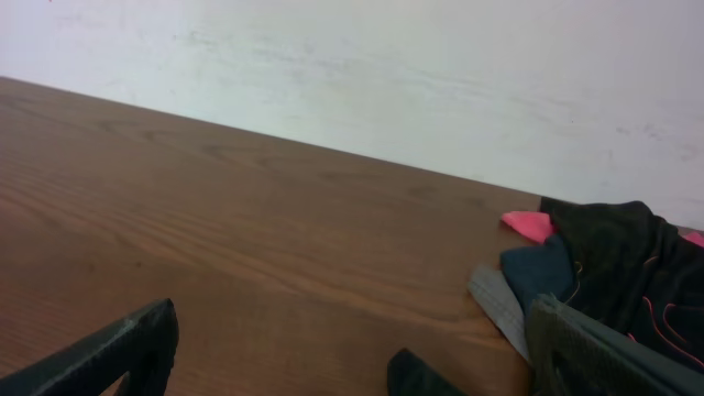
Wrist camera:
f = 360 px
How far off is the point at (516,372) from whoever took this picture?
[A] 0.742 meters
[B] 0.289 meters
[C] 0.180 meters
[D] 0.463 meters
B
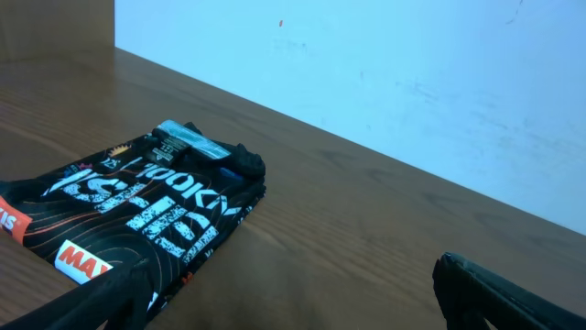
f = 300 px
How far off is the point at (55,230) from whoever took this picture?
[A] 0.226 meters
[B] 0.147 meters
A
